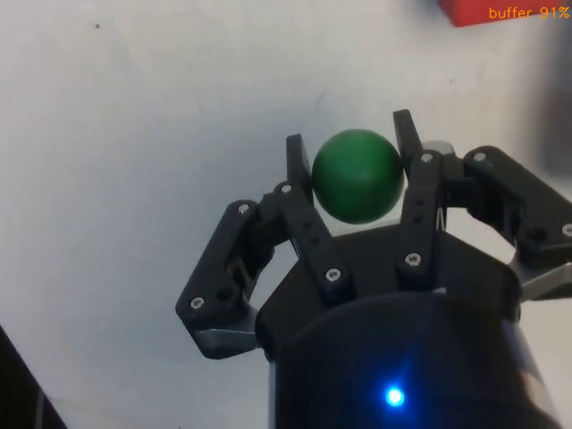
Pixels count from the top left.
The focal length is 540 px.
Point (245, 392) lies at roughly 526 mm from the camera.
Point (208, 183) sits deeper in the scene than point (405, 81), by 51 mm.
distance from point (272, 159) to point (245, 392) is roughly 260 mm
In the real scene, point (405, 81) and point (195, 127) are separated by 138 mm, point to point.
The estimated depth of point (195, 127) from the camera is 360 mm.
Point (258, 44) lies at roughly 326 mm from the camera.
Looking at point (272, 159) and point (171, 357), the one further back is point (171, 357).
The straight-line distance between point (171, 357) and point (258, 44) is 303 mm.
